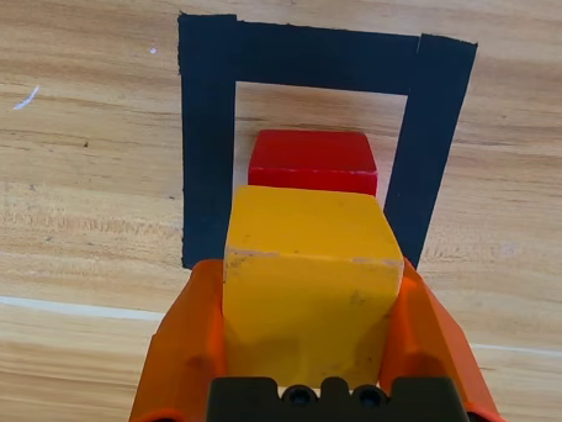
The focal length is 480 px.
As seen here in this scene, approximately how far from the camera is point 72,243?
8.35 inches

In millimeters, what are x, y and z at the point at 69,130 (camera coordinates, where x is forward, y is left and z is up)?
(190, 82, 31)

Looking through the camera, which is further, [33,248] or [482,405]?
[33,248]

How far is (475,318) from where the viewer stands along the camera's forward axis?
0.22m

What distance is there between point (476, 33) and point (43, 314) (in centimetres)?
22.1

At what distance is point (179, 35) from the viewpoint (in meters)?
0.17

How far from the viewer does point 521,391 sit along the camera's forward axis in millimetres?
238

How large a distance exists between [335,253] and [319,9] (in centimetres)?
9.4

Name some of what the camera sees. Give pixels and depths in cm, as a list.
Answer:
- red cube (313, 161): 15.3 cm
- tape rectangle (207, 137): 18.8 cm
- yellow cube (311, 278): 11.3 cm

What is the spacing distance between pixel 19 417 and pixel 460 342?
0.862 ft

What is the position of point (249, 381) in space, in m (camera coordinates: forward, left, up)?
(0.079, 0.005, -0.029)

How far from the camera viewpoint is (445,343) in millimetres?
101

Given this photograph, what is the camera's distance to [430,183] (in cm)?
19.2

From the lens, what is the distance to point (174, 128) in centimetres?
18.7

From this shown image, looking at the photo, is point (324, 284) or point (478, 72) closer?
point (324, 284)

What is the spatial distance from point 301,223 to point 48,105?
0.12 meters

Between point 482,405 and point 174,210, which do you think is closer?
point 482,405

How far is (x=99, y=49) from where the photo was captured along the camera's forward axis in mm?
176
